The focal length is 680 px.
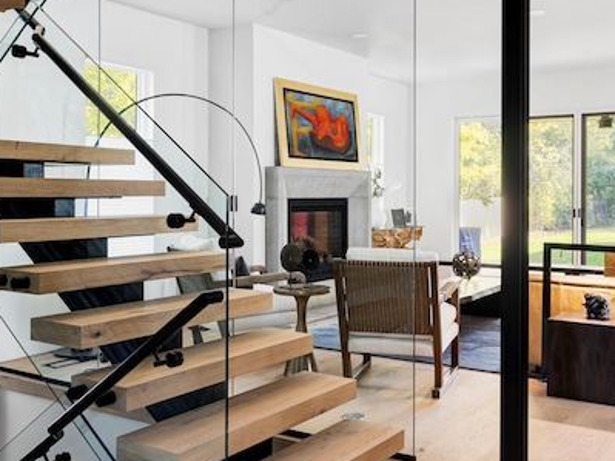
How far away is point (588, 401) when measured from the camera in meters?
3.80

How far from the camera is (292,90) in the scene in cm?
341

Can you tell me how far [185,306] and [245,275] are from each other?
0.69m

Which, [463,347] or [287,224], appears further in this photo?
[463,347]

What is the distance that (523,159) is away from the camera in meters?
2.77

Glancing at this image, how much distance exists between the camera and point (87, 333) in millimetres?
2573

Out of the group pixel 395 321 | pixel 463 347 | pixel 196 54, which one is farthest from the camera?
pixel 463 347

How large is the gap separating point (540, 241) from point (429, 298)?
5.51 m

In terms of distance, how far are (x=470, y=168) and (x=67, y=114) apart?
680 cm

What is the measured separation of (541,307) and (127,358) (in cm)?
272

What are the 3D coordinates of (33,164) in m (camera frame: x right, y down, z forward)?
(-1.22, -0.30, 3.15)

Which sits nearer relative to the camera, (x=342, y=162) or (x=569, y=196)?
(x=342, y=162)

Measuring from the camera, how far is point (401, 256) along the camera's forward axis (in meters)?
3.24

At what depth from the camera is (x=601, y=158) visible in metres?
8.00

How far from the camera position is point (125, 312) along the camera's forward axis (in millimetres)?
2759

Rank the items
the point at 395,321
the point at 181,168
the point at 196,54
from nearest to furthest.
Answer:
the point at 181,168, the point at 395,321, the point at 196,54

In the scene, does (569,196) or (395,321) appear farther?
(569,196)

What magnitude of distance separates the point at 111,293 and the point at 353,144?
1.33 metres

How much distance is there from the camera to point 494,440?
10.8 ft

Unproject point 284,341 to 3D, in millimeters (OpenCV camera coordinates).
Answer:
(-101, 504, 3132)

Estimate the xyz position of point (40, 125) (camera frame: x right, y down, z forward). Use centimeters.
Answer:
(-115, -46, 306)

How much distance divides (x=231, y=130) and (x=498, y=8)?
115 inches

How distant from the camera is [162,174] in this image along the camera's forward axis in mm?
2642
